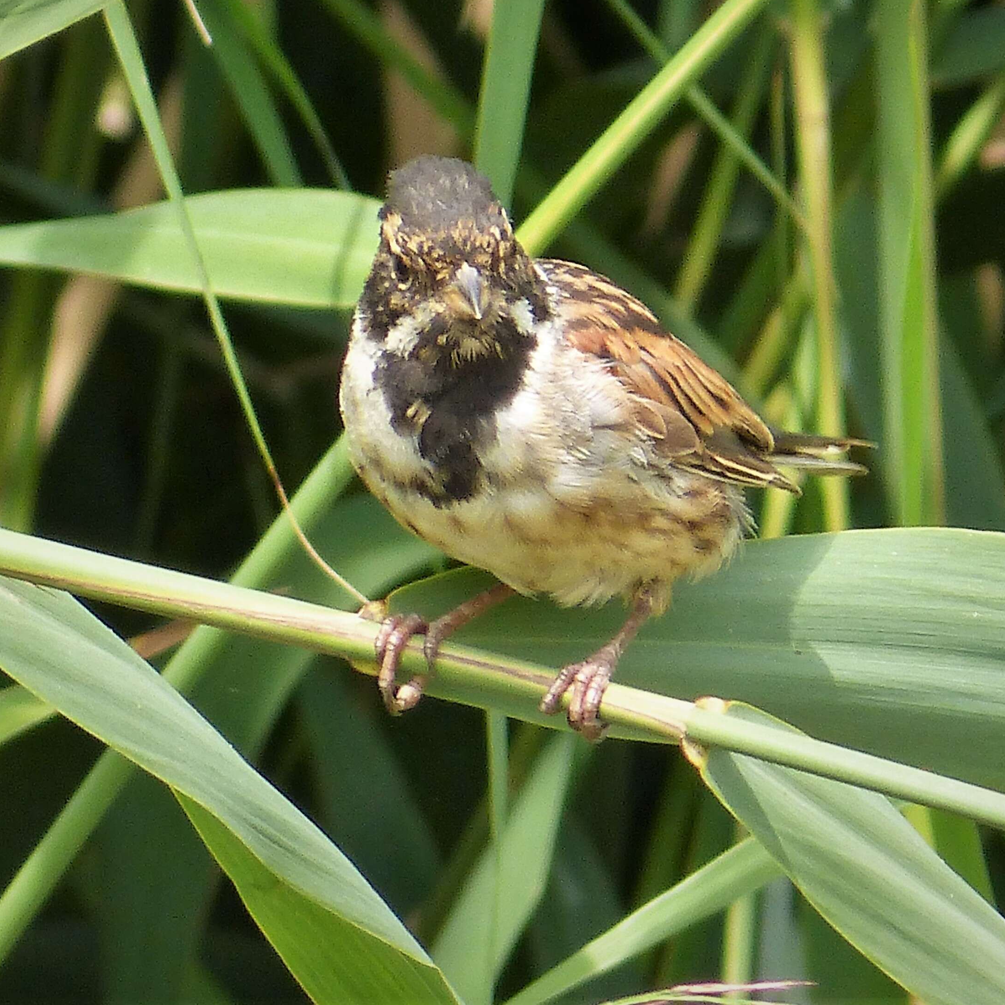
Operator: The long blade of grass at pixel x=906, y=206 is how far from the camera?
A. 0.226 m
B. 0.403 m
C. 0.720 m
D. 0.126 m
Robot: B. 0.403 m
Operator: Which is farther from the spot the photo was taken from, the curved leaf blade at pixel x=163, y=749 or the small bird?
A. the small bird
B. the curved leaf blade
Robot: A. the small bird
